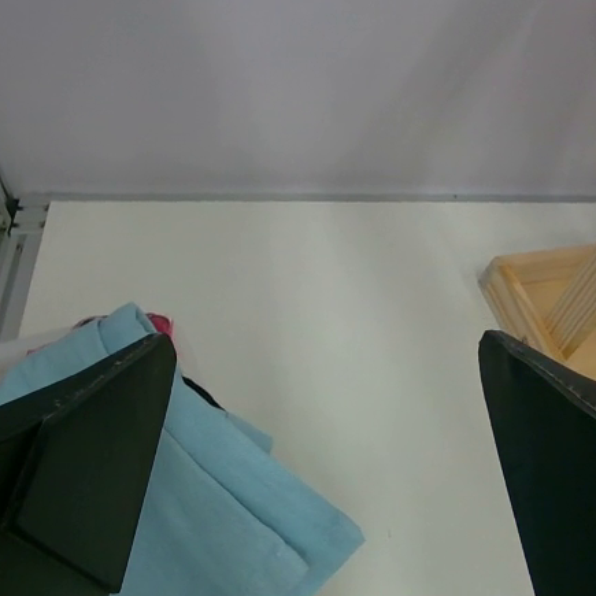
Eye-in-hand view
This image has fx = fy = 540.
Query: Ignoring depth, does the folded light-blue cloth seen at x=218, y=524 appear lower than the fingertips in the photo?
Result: Yes.
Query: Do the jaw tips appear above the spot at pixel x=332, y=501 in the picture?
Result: Yes.
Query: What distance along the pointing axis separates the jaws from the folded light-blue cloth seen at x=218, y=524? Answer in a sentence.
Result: The approach depth from the fingertips to the folded light-blue cloth seen at x=218, y=524 is about 0.6 cm.
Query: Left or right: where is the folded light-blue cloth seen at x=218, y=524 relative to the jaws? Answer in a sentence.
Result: To center on the folded light-blue cloth seen at x=218, y=524, the arm must translate left.
